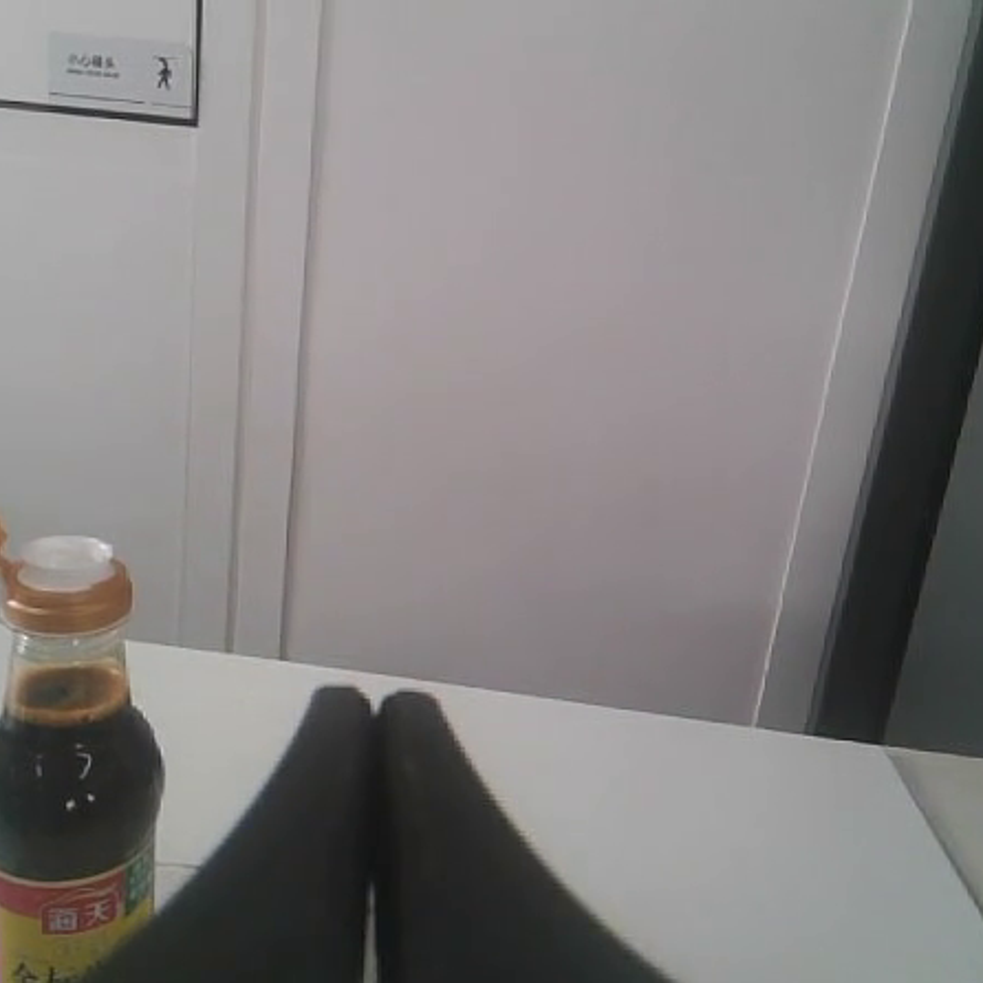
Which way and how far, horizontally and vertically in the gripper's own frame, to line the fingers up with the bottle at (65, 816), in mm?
Left 99 mm; down 158 mm
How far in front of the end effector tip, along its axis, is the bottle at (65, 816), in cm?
20.0 cm
